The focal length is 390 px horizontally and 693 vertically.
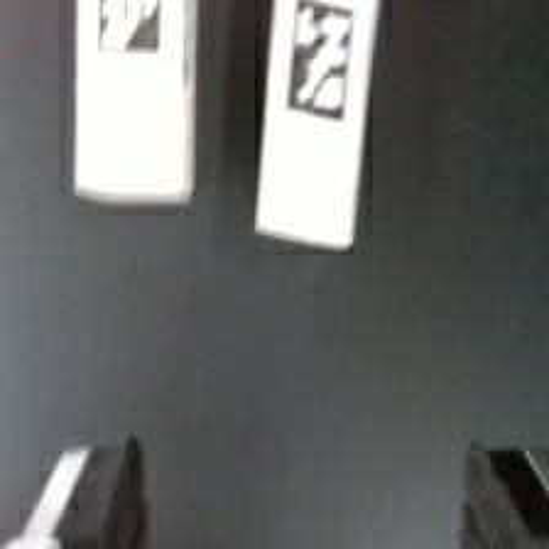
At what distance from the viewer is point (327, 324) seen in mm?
160

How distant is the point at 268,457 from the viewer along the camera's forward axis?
15.7 centimetres

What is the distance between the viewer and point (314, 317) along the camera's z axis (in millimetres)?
159

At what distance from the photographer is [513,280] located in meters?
0.17

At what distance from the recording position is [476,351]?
166mm

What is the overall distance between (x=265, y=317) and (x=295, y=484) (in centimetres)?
4.0

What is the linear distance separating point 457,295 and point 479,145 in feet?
0.12

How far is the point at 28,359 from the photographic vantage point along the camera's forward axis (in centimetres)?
14.9

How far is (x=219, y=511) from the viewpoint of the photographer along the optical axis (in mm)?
155

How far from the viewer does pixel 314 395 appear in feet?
0.52

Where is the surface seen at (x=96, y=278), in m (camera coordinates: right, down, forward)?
(-0.071, 0.002, 0.152)

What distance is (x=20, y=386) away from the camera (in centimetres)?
14.9

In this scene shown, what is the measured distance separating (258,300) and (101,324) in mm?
62

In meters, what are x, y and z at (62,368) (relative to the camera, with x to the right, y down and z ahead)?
(-0.084, 0.021, 0.151)

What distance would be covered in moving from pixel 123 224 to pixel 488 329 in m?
0.15

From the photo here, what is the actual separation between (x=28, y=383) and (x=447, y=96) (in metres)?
0.18

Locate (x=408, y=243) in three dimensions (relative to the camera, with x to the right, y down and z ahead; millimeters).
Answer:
(55, -6, 164)
